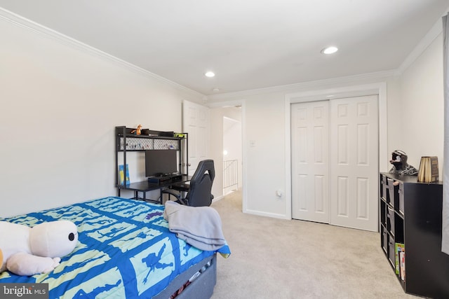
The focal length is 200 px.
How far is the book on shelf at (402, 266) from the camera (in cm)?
181.2
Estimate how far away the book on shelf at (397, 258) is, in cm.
191.1
